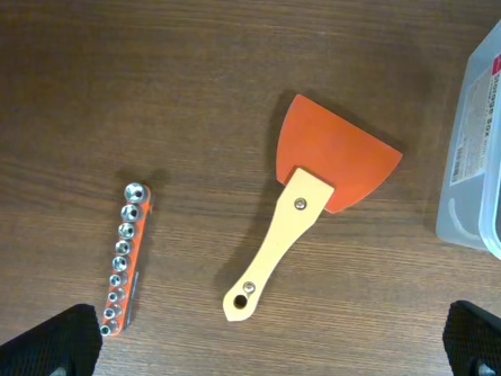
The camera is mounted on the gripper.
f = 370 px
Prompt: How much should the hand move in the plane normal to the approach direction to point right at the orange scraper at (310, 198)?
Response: 2.9 cm right, then 5.7 cm down.

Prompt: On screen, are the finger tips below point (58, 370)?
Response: No.

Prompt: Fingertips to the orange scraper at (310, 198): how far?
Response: About 19.5 cm.

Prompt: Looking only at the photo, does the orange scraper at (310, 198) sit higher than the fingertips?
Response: Yes.

